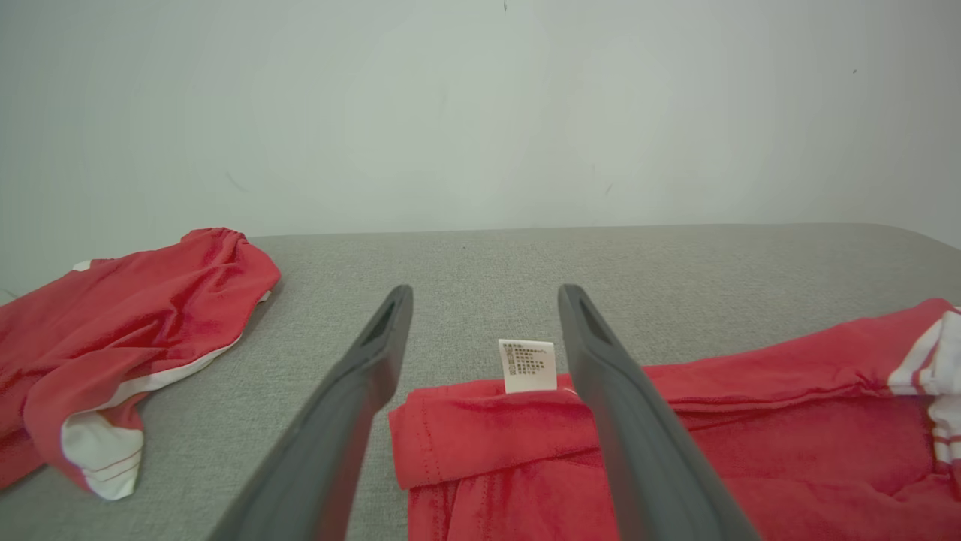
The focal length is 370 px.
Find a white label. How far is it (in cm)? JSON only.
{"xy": [528, 364], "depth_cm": 17.4}
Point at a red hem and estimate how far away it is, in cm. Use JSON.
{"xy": [465, 443], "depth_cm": 16.5}
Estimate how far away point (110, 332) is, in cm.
21.5
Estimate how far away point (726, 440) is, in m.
0.180
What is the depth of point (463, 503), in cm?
15.1
